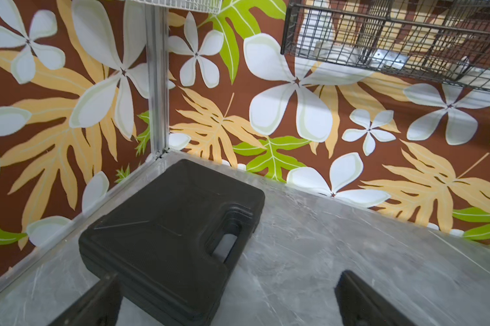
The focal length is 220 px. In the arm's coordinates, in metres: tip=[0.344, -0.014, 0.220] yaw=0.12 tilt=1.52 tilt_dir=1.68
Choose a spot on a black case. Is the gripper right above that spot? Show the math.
Black case: pixel (170, 232)
Going straight down, the gripper lands: below the picture
Gap right in the picture: about -0.054 m
Gap up in the picture: about 0.155 m
Picture right, in the arm's axes = (cos(yaw), sin(yaw)) = (cos(0.12), sin(0.12)) = (0.993, 0.120)
Picture up, in the arm's axes = (-sin(yaw), cos(yaw)) = (-0.120, 0.993)
Move = gap right * picture right + gap up * picture up = -0.054 * (0.993, 0.120) + 0.155 * (-0.120, 0.993) = (-0.072, 0.147) m
Target = tip + move = (0.344, -0.014) + (-0.072, 0.147) = (0.272, 0.133) m
Length of the move = sqrt((-0.072)^2 + 0.147^2) = 0.164 m
Lined up (within 0.02 m)? 0.164 >= 0.02, so no
